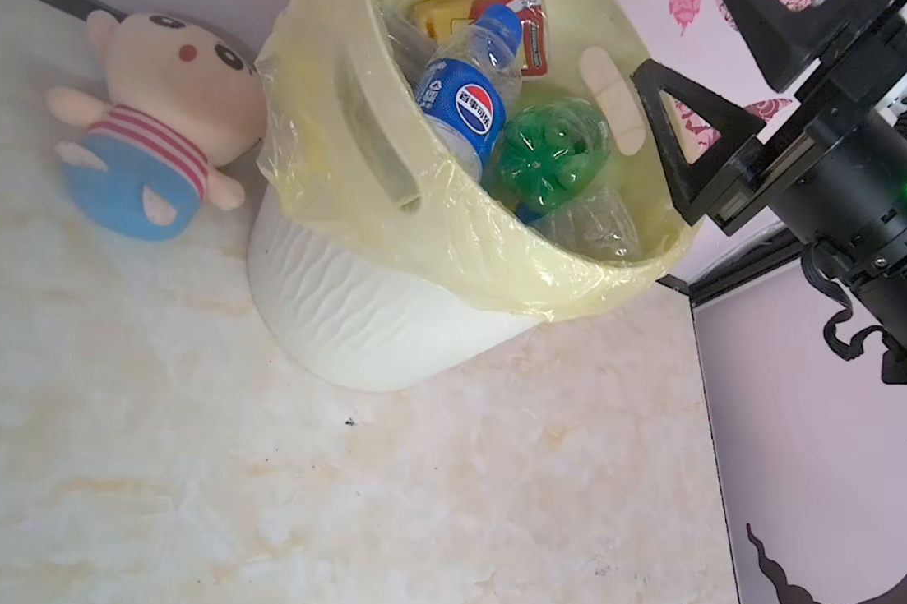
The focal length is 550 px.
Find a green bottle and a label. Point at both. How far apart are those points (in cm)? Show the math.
Green bottle: pixel (551, 155), depth: about 33.5 cm
Label: pixel (458, 97), depth: about 31.4 cm
Difference across the image: about 5.9 cm
Depth difference = 33.5 - 31.4 = 2.1 cm
Distance = sqrt(difference across the image^2 + depth difference^2) = sqrt(5.9^2 + 2.1^2) = 6.3 cm
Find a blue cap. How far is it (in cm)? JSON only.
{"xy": [502, 22], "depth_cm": 36.4}
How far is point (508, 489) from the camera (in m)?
0.583
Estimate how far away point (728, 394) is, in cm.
91.6
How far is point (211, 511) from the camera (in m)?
0.411
